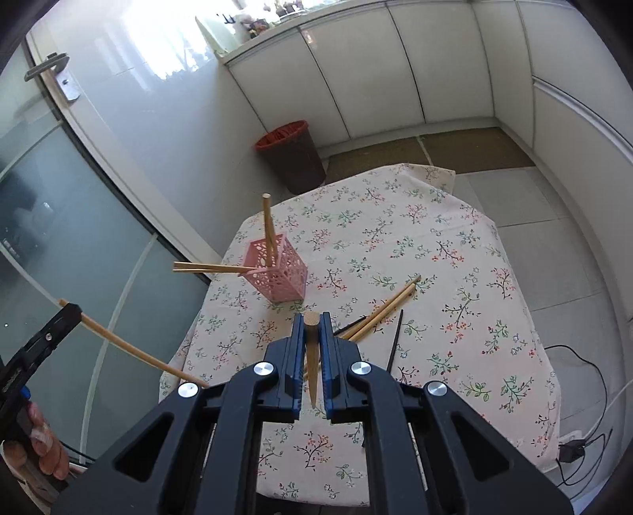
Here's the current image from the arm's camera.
Where along the depth axis is the black chopstick located at [396, 341], counting from the camera?
A. 5.3 in
B. 8.0 in
C. 18.6 in
D. 12.2 in
D
Is pixel [159, 163] nearer to the camera than the table located at [455, 277], or the other way round?
A. the table located at [455, 277]
B. pixel [159, 163]
A
the camera and pixel [222, 154] less than 63 in apart?
A. Yes
B. No
A
Is the separation between the pink perforated holder located at [279, 271] and the camera under 6.5 in?
A. No
B. Yes
A
